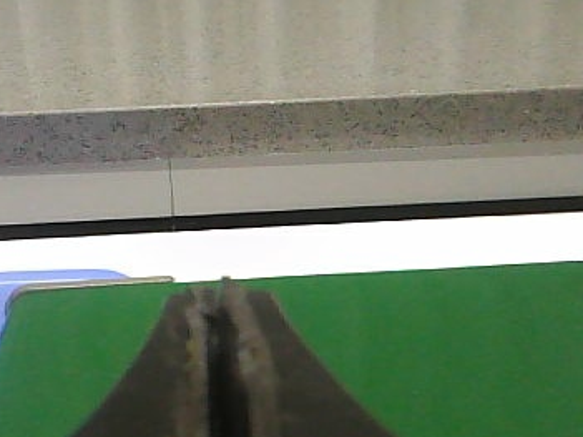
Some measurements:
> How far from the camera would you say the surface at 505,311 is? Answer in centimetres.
That's 36.6 cm.
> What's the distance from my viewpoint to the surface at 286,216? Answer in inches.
23.4 in.
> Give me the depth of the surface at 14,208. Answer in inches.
About 22.3 in from the camera.
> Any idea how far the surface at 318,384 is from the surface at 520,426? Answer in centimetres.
It comes to 23.1 cm.
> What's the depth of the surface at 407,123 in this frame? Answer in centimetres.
It's 56.8 cm away.
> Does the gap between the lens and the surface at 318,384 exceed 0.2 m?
No.
